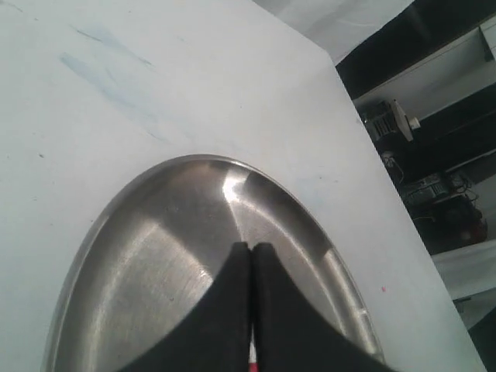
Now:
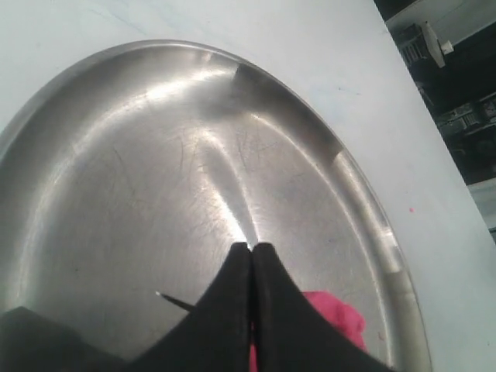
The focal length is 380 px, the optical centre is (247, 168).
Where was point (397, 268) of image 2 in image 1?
[372, 350]
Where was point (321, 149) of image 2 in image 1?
[306, 237]
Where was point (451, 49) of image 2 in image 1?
[418, 125]
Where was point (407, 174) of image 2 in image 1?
[379, 255]
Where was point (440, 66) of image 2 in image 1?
[409, 139]
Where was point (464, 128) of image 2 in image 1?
[433, 196]
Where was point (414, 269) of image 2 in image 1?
[387, 348]
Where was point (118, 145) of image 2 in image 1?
[151, 245]
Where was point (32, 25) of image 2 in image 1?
[89, 148]
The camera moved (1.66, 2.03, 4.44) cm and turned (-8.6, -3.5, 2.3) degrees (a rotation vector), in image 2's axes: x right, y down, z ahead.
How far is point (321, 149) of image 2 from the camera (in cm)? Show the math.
Match in image 1: (306, 237)
Lens distortion: small
Without the rotation = (306, 237) rotated by (8.6, 3.5, -2.3) degrees = (331, 177)
Disparity in y = 177 - 149 = 28 px
Pixels from centre = 177 - 168 = 9 px
Depth = (focal length * move down - pixels from centre * move ahead) / disparity = (380 * 2.03 - 9 * 4.44) / 28 = (771.4 - 39.96) / 28 = 731.44 / 28 = 26.1 cm
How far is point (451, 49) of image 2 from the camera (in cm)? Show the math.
Match in image 1: (418, 125)
Lens distortion: small
Without the rotation = (418, 125) rotated by (8.6, 3.5, -2.3) degrees = (449, 56)
Disparity in y = 56 - 49 = 7 px, too small to triangulate
Depth ≈ 301.4 cm
